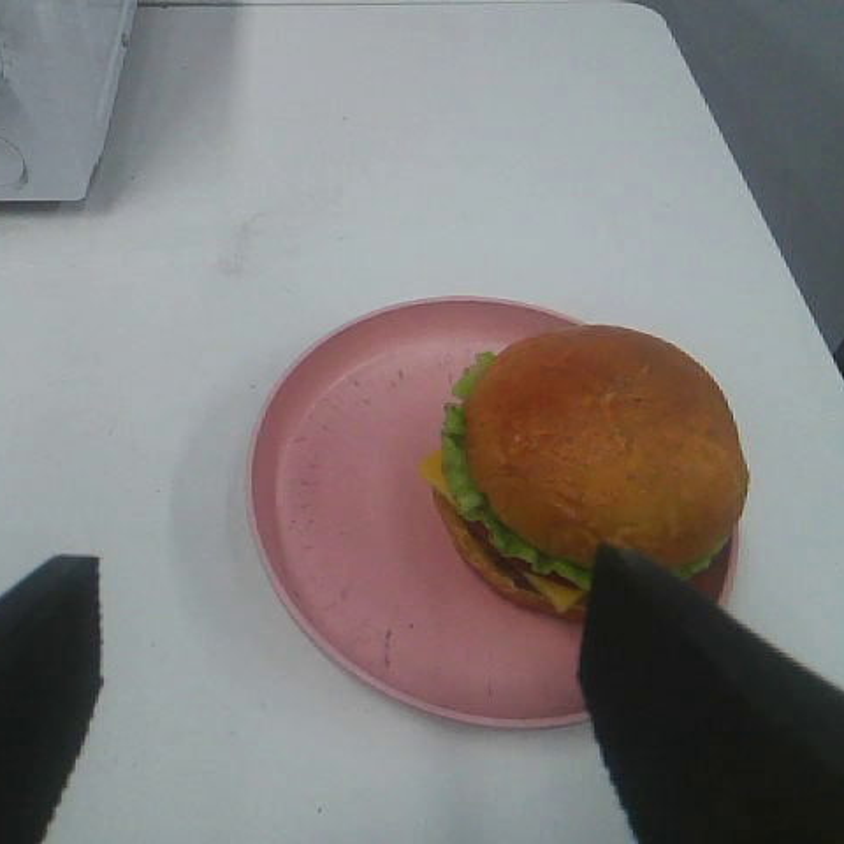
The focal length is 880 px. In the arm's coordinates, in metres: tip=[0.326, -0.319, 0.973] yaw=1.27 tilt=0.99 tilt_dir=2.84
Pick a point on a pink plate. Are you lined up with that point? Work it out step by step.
Pink plate: pixel (343, 510)
Where the gripper would land, going straight down: below the picture
Offset right in the picture ≈ 0.008 m
Offset up in the picture ≈ 0.141 m
Picture right, in the arm's axes = (cos(yaw), sin(yaw)) = (cos(1.27), sin(1.27)) = (0.296, 0.955)
Picture up, in the arm's axes = (-sin(yaw), cos(yaw)) = (-0.955, 0.296)
Move = offset right × picture right + offset up × picture up = 0.008 × (0.296, 0.955) + 0.141 × (-0.955, 0.296) = (-0.132, 0.049) m
Target = tip + move = (0.326, -0.319) + (-0.132, 0.049) = (0.194, -0.270) m
Length of the move = √((-0.132)² + 0.049²) = 0.141 m
Lined up (within 0.02 m)? 0.141 ≥ 0.02, so no
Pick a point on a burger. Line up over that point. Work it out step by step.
Burger: pixel (598, 449)
Where the gripper would land, going straight down: below the picture
Offset right in the picture ≈ 0.095 m
Offset up in the picture ≈ 0.116 m
Picture right, in the arm's axes = (cos(yaw), sin(yaw)) = (cos(1.27), sin(1.27)) = (0.296, 0.955)
Picture up, in the arm's axes = (-sin(yaw), cos(yaw)) = (-0.955, 0.296)
Move = offset right × picture right + offset up × picture up = 0.095 × (0.296, 0.955) + 0.116 × (-0.955, 0.296) = (-0.083, 0.125) m
Target = tip + move = (0.326, -0.319) + (-0.083, 0.125) = (0.243, -0.194) m
Length of the move = √((-0.083)² + 0.125²) = 0.150 m
Already lined up (within 0.02 m)? 0.150 ≥ 0.02, so no
